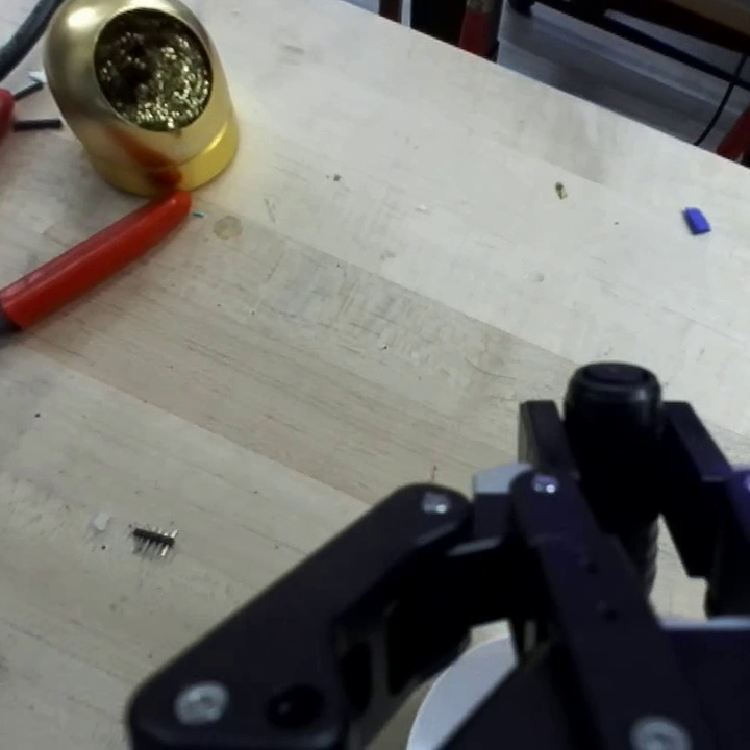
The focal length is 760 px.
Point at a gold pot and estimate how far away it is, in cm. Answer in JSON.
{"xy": [135, 76], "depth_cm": 29.3}
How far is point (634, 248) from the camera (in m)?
0.352
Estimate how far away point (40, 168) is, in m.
0.337
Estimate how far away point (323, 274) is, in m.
0.332
